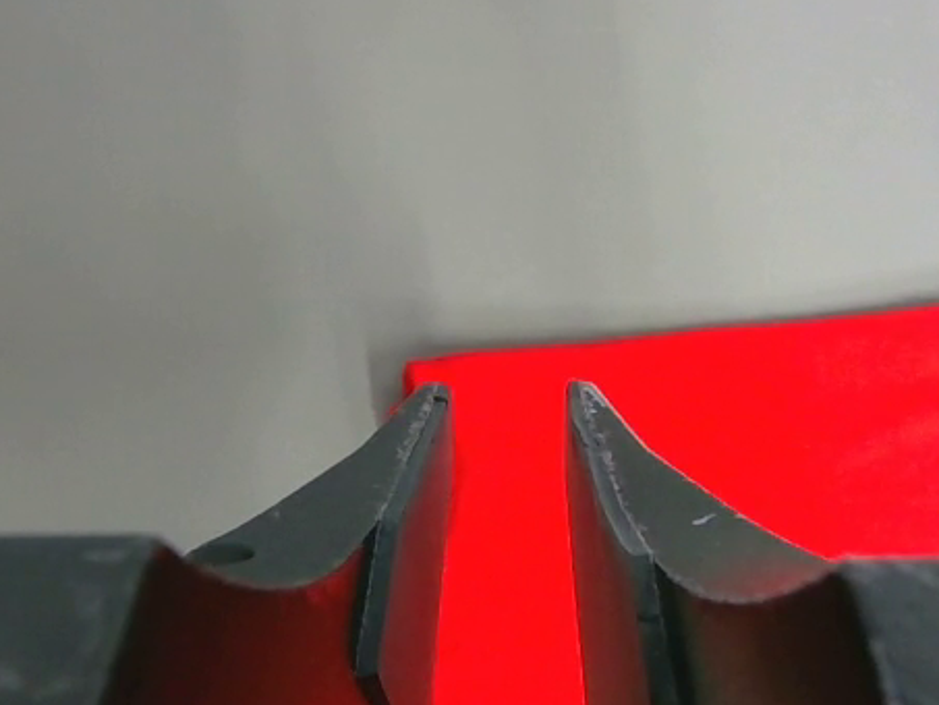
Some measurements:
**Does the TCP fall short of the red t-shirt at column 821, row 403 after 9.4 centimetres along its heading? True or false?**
False.

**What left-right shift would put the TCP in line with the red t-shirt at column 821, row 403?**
Approximately 10.1 centimetres to the right.

